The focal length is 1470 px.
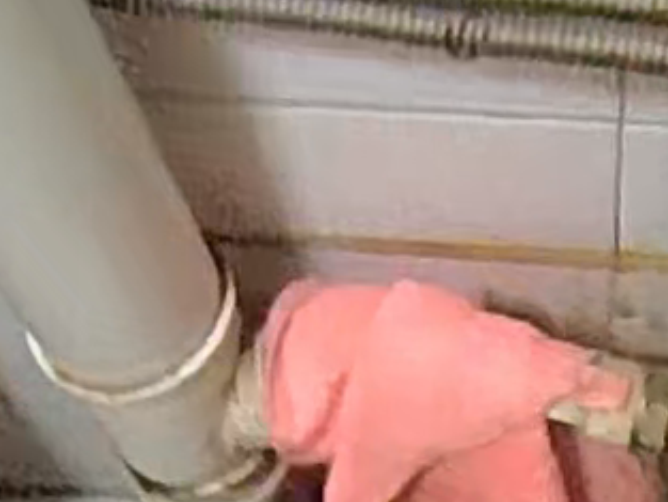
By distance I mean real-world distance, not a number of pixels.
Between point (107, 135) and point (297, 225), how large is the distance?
160 millimetres

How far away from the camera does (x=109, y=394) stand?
575mm

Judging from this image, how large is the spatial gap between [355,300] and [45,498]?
49.3 centimetres

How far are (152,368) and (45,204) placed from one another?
0.089 meters

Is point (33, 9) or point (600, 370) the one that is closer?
point (33, 9)

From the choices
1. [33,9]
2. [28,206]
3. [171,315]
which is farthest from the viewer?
[171,315]

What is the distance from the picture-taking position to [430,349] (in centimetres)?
55.1

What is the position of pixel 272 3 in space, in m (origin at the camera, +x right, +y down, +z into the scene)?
(-0.020, -0.081, 0.484)

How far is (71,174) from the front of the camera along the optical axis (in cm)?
50.1

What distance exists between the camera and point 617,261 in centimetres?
61.1

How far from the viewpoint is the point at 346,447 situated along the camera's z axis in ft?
1.905

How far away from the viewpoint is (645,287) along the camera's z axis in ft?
2.117

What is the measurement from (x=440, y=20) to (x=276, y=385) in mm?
169

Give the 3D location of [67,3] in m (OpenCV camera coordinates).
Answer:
(-0.081, -0.076, 0.460)

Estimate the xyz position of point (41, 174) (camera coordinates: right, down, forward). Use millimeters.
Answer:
(-96, -25, 497)

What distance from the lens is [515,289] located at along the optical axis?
2.191ft

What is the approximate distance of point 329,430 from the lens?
0.571m

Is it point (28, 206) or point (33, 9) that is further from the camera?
point (28, 206)

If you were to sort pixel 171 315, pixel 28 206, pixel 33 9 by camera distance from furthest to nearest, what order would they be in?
pixel 171 315 → pixel 28 206 → pixel 33 9

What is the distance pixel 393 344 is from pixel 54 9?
18.1 centimetres

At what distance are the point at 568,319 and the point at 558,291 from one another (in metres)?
0.014

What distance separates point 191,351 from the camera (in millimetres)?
573

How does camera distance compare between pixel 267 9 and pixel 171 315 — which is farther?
pixel 171 315
